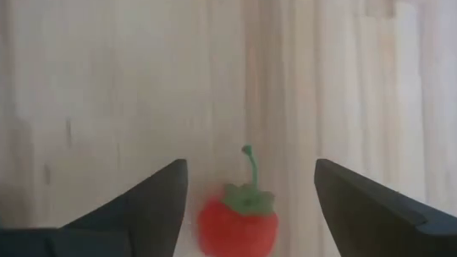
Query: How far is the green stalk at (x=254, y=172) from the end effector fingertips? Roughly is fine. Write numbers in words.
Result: fifty-four millimetres
